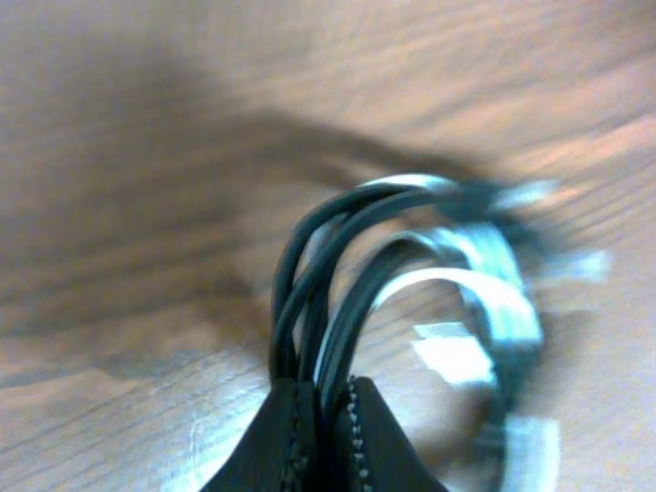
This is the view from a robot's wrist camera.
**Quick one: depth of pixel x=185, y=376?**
14.4 centimetres

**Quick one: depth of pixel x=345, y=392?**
10.0 centimetres

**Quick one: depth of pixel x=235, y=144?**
15.5 centimetres

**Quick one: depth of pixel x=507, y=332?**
17.0 centimetres

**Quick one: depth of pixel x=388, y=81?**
17.1 centimetres

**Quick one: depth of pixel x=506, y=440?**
16.6 centimetres

